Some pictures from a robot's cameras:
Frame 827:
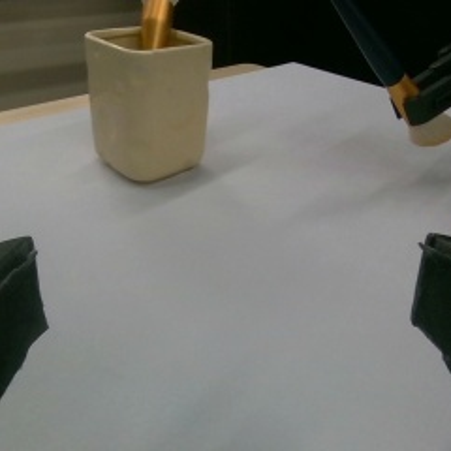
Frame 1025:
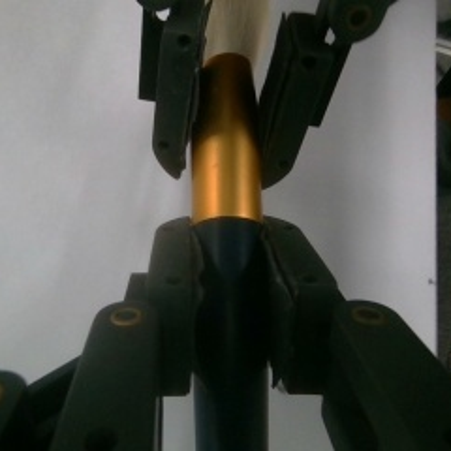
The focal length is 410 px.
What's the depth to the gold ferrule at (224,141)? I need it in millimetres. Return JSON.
{"estimate_mm": 87}
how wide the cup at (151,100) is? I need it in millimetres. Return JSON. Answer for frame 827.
{"estimate_mm": 95}
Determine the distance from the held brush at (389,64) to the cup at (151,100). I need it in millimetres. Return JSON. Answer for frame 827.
{"estimate_mm": 180}
